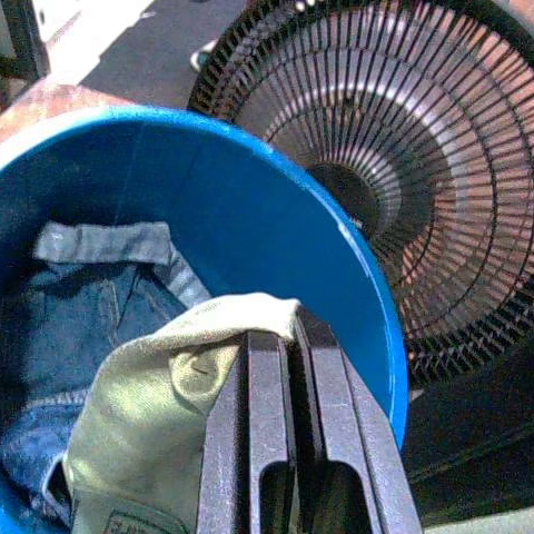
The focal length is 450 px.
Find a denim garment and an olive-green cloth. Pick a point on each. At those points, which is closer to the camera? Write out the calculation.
Denim garment: at (85, 322), depth ≈ 37.7 cm
Olive-green cloth: at (156, 428), depth ≈ 12.1 cm
Comparison: 12.1 < 37.7
Closer: olive-green cloth
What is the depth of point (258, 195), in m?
0.377
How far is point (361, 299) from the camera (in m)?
0.347
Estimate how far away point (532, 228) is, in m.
0.315
